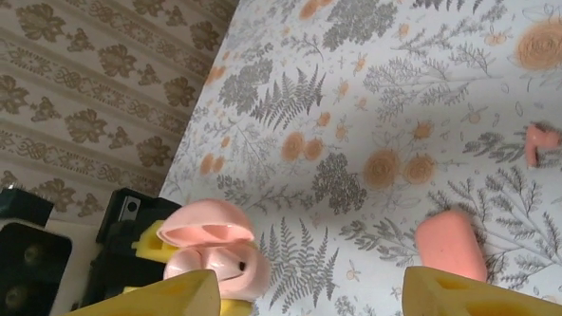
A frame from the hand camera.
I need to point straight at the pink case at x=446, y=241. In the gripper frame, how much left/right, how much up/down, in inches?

4.0 in right, 4.2 in down.

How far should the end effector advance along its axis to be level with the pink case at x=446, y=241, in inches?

Approximately 5.7 in.

